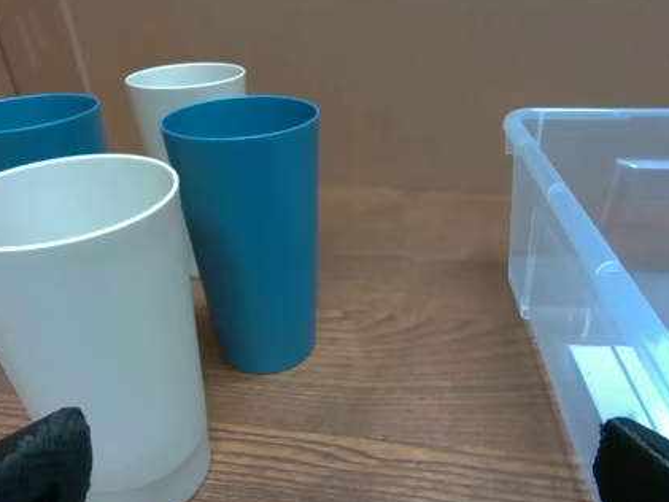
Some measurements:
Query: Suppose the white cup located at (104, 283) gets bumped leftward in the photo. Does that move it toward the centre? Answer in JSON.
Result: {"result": "no"}
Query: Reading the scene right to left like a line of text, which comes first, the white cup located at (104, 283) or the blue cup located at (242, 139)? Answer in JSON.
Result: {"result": "the blue cup"}
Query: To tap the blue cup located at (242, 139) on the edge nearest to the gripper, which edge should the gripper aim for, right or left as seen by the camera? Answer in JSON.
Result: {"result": "right"}
